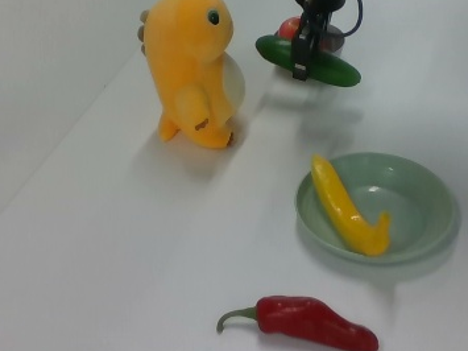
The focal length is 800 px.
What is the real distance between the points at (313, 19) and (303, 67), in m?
0.086
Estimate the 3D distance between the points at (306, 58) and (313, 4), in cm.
7.9
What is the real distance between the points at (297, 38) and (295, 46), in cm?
1.7
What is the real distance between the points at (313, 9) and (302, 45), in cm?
5.1
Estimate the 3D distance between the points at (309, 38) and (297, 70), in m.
0.087
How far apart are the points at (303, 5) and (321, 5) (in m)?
0.025
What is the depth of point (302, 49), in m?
1.119
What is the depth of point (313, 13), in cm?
110.7
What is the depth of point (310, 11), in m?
1.106
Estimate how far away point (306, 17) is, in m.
1.115
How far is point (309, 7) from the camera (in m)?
1.104
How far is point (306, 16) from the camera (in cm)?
111.3
